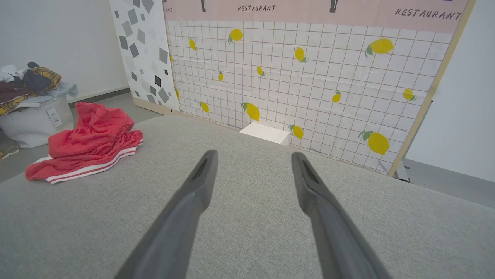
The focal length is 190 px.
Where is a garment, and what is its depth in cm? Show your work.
Position in the image: (89, 143)
Edges: (62, 181), (121, 110)
Apparent size = √((121 − 62)² + (181 − 110)²) = 92 px
Actual size ≈ 15.8 cm
Distance from the camera = focal length × actual size / apparent size = 190 × 15.8 / 92 = 32.6 cm
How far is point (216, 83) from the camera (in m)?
1.08
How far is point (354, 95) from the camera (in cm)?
75.5
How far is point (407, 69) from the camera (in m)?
0.64
